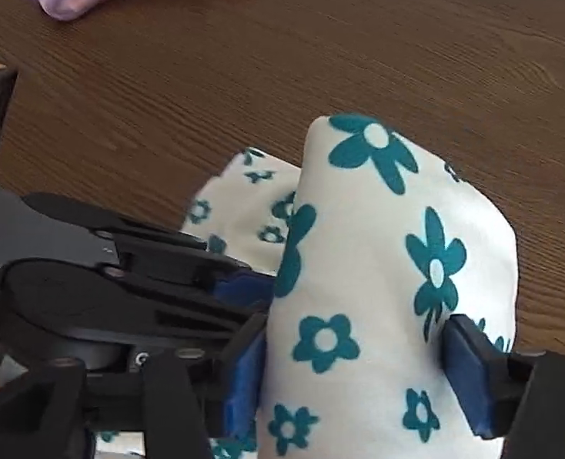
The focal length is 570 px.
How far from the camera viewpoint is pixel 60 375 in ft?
0.29

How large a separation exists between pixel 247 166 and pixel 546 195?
173mm

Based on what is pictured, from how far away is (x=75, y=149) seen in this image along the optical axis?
348mm

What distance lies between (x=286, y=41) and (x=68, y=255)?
0.26 metres

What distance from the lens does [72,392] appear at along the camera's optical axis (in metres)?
0.08

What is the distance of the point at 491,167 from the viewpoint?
321mm

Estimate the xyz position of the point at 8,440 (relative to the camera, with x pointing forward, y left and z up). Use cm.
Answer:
(6.6, 3.7, -2.8)

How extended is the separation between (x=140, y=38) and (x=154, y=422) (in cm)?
37.2

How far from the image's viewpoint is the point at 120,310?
0.524 feet

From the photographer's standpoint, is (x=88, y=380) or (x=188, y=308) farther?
(x=188, y=308)

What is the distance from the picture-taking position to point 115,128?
35.5 centimetres

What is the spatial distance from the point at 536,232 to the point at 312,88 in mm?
166

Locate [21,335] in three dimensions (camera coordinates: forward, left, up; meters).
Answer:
(0.141, 0.070, -0.029)

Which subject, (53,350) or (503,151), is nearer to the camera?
(53,350)

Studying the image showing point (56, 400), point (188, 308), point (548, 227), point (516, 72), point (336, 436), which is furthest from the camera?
point (516, 72)

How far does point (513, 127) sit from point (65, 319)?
0.958 ft

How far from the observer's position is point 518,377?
94 millimetres

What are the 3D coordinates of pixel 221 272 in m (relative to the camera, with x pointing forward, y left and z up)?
(0.235, 0.025, -0.018)

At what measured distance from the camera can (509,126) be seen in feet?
1.11

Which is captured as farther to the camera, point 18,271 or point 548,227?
point 548,227

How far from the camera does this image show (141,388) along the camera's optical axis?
0.293 feet

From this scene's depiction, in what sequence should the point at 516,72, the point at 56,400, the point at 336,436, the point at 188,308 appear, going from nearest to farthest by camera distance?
the point at 56,400 → the point at 336,436 → the point at 188,308 → the point at 516,72

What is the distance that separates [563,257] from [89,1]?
15.21 inches
